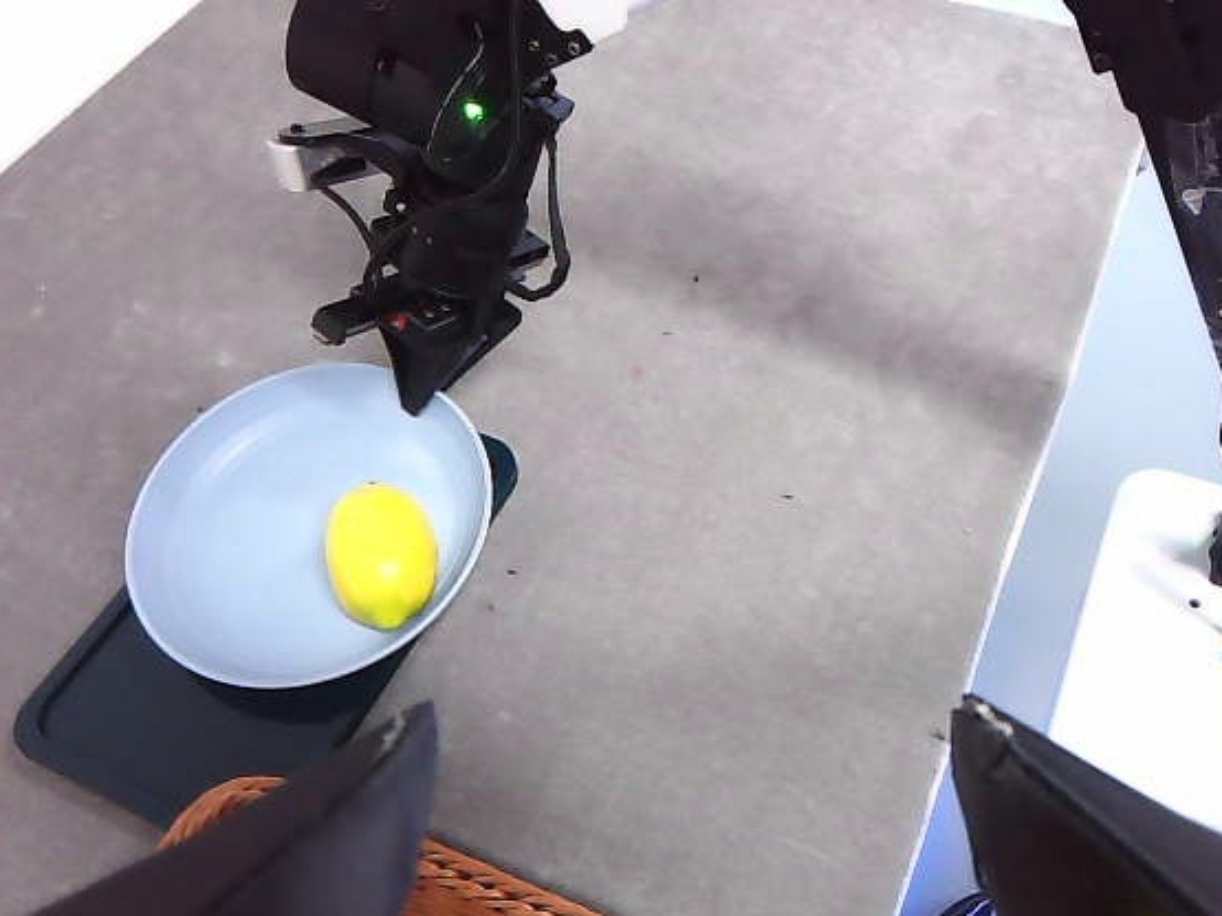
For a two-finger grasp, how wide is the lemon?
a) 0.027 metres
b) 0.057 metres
b
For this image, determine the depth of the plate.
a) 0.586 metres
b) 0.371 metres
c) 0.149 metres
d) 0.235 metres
a
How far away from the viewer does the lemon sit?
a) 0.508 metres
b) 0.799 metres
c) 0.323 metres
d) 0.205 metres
a
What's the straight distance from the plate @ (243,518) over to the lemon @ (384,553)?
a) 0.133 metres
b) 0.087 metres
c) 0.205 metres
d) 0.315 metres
a
